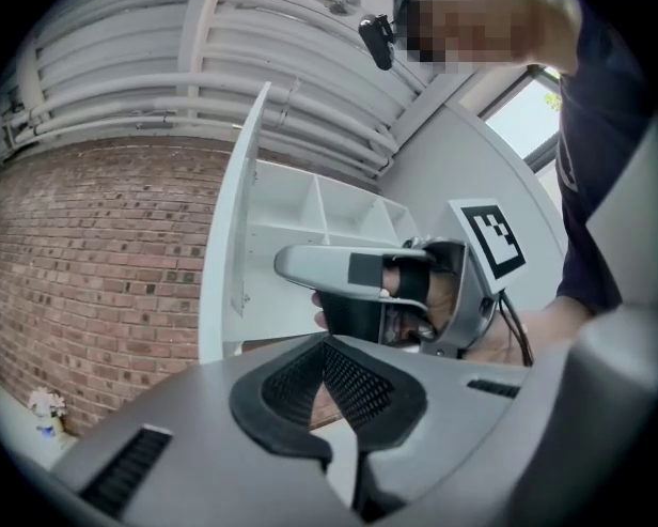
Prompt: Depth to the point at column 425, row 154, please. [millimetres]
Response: 1157 mm

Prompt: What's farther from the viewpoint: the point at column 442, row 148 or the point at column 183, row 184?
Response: The point at column 442, row 148

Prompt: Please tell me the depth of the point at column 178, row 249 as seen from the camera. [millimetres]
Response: 537 mm

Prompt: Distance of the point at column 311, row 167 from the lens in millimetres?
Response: 1216 mm

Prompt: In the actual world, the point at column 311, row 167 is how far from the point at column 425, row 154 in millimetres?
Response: 1033 mm

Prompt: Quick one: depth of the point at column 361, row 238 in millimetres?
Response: 657 mm

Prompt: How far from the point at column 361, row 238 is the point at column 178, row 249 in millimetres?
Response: 791 mm

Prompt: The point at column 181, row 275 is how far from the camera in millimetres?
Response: 514 mm

